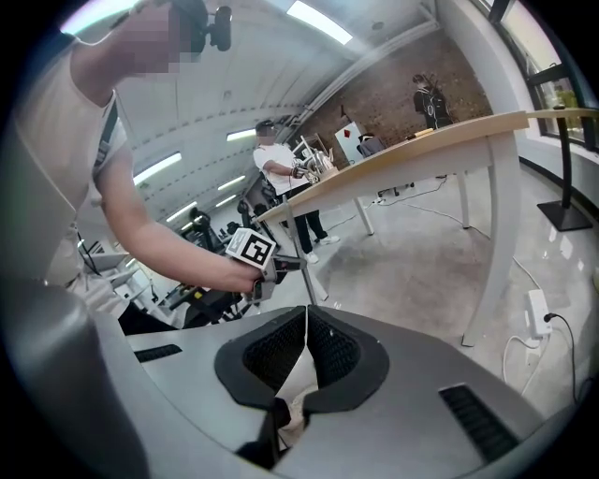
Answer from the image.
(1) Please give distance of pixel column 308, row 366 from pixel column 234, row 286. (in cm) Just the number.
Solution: 71
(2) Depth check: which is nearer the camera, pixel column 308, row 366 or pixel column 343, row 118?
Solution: pixel column 308, row 366
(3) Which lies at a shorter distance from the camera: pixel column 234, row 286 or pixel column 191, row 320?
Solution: pixel column 234, row 286
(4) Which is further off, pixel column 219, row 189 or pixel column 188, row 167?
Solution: pixel column 219, row 189
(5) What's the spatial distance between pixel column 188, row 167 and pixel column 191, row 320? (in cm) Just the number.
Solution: 366
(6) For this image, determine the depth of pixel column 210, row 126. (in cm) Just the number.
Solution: 195
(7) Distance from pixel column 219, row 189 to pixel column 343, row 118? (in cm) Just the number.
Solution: 461
